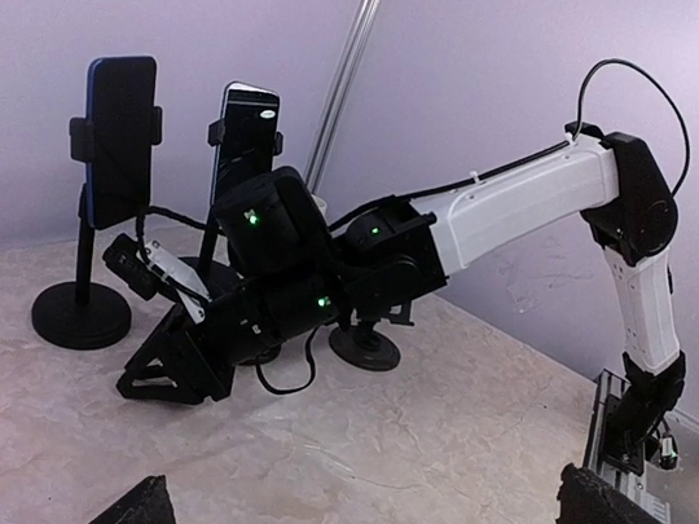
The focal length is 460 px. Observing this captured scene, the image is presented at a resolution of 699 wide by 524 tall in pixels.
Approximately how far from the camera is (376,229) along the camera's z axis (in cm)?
34.1

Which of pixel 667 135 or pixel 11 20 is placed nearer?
pixel 11 20

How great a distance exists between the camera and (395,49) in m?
0.890

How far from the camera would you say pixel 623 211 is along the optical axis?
352 millimetres

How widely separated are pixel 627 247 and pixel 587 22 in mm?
547

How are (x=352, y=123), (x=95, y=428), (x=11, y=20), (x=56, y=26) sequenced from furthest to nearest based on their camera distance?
(x=352, y=123) > (x=56, y=26) > (x=11, y=20) > (x=95, y=428)

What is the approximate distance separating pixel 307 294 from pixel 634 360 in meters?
0.422

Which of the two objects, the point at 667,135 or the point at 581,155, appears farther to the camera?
the point at 667,135

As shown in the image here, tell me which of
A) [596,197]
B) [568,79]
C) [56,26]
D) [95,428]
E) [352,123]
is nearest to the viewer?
[95,428]

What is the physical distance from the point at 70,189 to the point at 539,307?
0.818 meters

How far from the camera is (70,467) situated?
271 mm

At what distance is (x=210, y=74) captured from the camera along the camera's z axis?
0.686 metres

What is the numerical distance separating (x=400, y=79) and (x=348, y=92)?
127mm

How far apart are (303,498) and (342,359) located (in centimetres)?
22.3

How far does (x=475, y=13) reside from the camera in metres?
0.787

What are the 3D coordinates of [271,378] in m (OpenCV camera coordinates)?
(-0.081, 0.120, 0.459)

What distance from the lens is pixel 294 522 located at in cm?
30.2

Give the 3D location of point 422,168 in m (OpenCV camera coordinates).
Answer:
(0.146, -0.187, 0.899)

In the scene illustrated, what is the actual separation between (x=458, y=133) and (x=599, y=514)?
848 mm

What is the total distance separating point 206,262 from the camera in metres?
0.563

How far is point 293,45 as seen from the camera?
2.634ft

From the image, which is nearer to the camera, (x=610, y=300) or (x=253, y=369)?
(x=253, y=369)

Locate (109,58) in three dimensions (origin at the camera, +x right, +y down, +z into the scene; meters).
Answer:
(-0.188, -0.160, 0.300)
